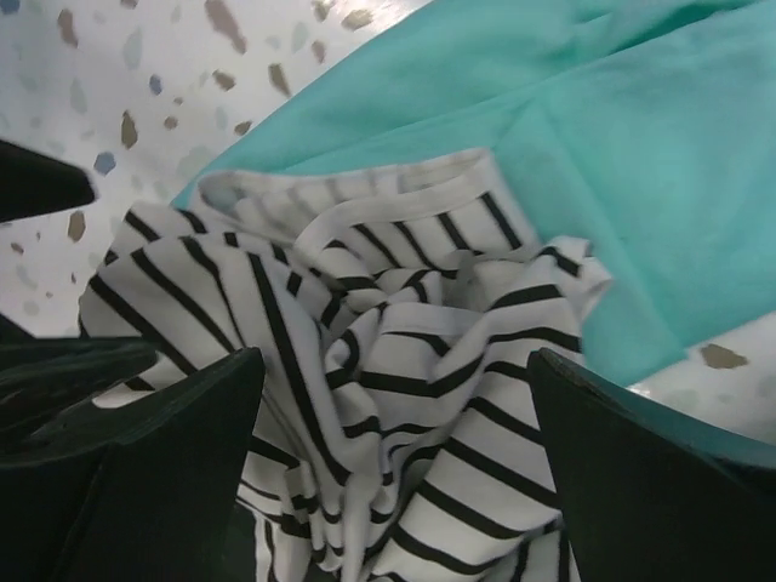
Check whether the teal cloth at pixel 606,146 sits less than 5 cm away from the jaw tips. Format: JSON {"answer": false}
